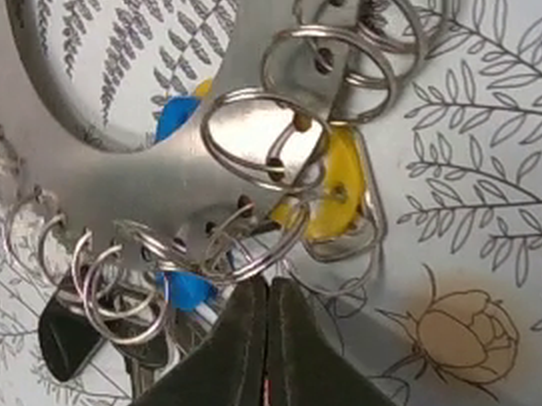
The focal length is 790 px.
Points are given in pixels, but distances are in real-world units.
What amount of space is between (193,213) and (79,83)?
0.055m

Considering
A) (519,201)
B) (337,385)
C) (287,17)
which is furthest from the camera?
(287,17)

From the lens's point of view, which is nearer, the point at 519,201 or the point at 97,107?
the point at 519,201

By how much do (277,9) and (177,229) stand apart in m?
0.055

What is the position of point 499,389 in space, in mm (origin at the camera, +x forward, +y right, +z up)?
(127, 37, -30)

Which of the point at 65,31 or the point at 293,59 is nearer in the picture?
the point at 293,59

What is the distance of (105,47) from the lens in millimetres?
187

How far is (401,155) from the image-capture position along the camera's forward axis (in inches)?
5.18

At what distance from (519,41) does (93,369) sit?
15.6 cm

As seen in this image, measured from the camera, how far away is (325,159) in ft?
0.454

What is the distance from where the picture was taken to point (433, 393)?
0.449 feet

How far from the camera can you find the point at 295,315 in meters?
0.120

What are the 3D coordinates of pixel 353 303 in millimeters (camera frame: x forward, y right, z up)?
(146, 15, -19)

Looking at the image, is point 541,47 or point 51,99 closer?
point 541,47

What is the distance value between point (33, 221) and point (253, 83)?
10.9cm

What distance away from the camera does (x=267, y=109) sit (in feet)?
0.473

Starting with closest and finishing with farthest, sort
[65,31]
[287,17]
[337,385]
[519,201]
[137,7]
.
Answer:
[337,385] < [519,201] < [287,17] < [137,7] < [65,31]

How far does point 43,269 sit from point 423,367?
12.9 cm

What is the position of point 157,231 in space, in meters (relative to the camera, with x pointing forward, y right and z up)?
(0.177, -0.026, -0.006)

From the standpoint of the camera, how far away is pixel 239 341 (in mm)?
108

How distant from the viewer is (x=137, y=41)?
0.582 feet

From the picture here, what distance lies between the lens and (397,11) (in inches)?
4.97

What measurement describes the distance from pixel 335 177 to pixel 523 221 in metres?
0.034
